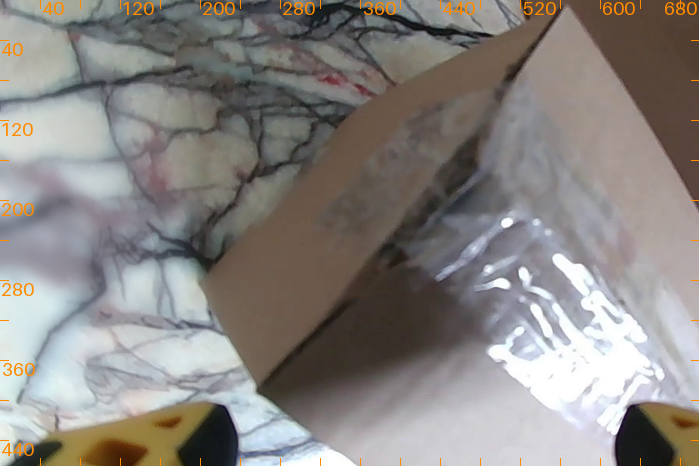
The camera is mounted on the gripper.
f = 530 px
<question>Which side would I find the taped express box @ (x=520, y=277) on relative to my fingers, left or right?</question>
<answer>right</answer>
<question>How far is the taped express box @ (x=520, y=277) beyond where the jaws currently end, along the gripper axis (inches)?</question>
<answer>1.1 inches</answer>
